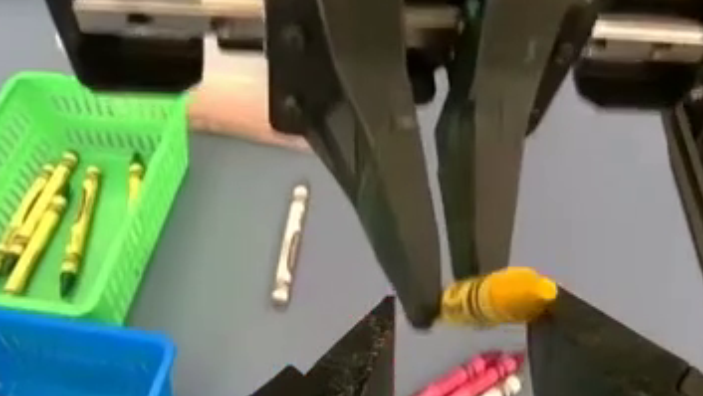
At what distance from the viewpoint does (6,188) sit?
388 mm

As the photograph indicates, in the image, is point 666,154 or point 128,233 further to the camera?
point 666,154

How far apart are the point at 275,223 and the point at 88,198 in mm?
114

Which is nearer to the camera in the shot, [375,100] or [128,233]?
[375,100]

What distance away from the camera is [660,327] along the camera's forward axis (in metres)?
0.34

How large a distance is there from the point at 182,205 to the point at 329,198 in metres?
0.09

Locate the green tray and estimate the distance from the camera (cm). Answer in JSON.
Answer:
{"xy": [42, 205], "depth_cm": 39.4}

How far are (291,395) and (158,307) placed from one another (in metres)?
0.32

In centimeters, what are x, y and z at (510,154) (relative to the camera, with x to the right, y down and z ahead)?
(3.5, -1.0, 13.9)

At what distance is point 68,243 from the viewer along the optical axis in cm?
37.7

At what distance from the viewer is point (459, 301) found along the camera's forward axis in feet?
0.39

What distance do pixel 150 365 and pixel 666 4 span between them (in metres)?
0.26

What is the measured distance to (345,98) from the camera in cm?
14.3

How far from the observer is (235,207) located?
0.40 meters

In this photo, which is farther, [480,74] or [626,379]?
[480,74]

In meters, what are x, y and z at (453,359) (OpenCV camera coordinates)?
(0.053, 0.084, 0.335)

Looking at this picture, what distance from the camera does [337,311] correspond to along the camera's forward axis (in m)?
0.35

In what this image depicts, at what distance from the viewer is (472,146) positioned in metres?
0.14
